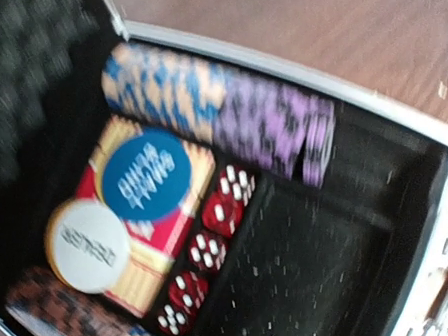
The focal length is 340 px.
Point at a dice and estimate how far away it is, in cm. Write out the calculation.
Location: (207, 247)
Endpoints: (199, 269), (214, 234)
Size in the image = sqrt((214 - 199)**2 + (269 - 234)**2) = 38 px
Real size ~ 1.9 cm
Depth = focal length * real size / size in the image = 340 * 1.9 / 38 = 17.0 cm
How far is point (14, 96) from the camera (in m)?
0.147
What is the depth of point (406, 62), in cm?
18.1
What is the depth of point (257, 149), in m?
0.154
